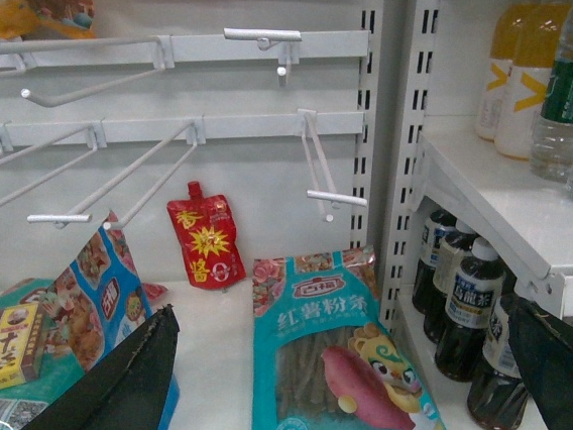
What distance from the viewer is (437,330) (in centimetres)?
58.9

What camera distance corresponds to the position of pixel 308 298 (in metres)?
0.570

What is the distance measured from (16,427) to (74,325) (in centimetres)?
16.4

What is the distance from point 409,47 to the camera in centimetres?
54.2

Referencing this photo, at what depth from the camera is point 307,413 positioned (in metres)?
0.409

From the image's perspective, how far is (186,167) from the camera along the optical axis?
23.46 inches

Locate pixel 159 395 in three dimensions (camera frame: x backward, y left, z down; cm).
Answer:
(-8.8, 2.8, 4.0)

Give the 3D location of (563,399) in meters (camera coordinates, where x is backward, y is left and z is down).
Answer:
(-0.078, -0.057, 0.038)

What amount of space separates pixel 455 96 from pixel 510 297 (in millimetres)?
290

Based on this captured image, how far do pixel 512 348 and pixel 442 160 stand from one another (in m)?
0.430

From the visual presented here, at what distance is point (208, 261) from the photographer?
641 mm

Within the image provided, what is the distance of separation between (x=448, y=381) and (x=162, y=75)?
0.561 metres

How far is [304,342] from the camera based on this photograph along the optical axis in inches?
19.49

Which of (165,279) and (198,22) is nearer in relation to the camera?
(198,22)

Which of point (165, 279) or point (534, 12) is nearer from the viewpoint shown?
point (534, 12)

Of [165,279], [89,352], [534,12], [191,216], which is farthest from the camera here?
[165,279]

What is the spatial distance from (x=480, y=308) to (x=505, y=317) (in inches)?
2.62

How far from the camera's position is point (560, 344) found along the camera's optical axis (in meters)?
0.078

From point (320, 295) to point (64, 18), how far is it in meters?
0.449

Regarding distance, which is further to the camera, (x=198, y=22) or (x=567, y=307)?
(x=198, y=22)

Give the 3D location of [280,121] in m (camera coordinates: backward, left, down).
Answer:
(-0.544, 0.007, -0.124)

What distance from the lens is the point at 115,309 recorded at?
39.1cm

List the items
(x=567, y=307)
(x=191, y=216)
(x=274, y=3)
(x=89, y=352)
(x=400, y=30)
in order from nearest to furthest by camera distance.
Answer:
(x=567, y=307) < (x=89, y=352) < (x=274, y=3) < (x=400, y=30) < (x=191, y=216)
